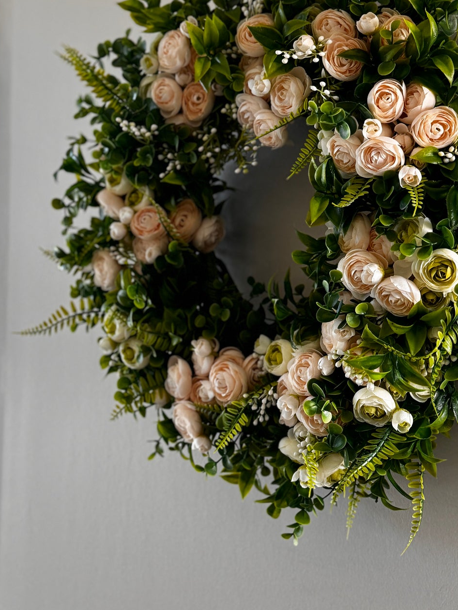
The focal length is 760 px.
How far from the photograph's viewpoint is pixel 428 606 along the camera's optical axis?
967 millimetres

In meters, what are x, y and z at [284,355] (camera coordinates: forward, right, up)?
(0.89, 0.07, -0.06)

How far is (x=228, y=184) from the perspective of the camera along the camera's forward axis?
115cm

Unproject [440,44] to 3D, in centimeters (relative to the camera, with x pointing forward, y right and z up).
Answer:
(77, 22, 28)

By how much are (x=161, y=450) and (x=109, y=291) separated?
0.78 ft

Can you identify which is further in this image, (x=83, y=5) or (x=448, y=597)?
(x=83, y=5)

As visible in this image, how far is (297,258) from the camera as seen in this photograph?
90cm

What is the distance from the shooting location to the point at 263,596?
1.14 m

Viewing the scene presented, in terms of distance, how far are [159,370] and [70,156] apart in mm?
360

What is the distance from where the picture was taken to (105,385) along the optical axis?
1.34 metres

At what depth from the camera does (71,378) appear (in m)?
1.40

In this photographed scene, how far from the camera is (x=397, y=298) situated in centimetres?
76

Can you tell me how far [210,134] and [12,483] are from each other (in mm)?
856

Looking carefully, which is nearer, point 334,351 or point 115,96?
point 334,351

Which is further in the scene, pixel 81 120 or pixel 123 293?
pixel 81 120

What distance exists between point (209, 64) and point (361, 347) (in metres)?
0.41

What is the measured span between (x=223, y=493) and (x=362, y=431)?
436mm

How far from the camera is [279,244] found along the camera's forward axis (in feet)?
3.60

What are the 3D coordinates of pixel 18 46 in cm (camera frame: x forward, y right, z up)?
(145, -41, 50)

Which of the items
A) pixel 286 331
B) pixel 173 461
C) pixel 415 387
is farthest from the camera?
pixel 173 461

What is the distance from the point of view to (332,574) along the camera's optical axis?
106 cm

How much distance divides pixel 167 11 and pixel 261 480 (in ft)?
2.29

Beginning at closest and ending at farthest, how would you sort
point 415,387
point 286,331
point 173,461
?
point 415,387 < point 286,331 < point 173,461
